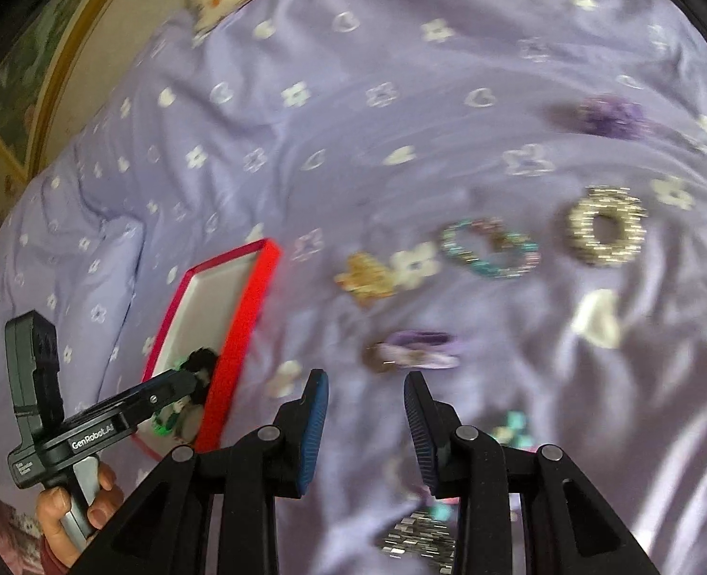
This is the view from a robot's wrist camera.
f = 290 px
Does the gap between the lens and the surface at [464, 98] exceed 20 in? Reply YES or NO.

NO

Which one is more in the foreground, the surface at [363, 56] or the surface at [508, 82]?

the surface at [508, 82]

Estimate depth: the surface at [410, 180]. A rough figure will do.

11 in

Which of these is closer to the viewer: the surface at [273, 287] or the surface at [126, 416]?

the surface at [126, 416]

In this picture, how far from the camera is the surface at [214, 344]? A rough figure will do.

13 in

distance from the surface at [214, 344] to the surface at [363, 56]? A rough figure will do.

18 in

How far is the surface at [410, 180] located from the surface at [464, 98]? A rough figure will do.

6 in

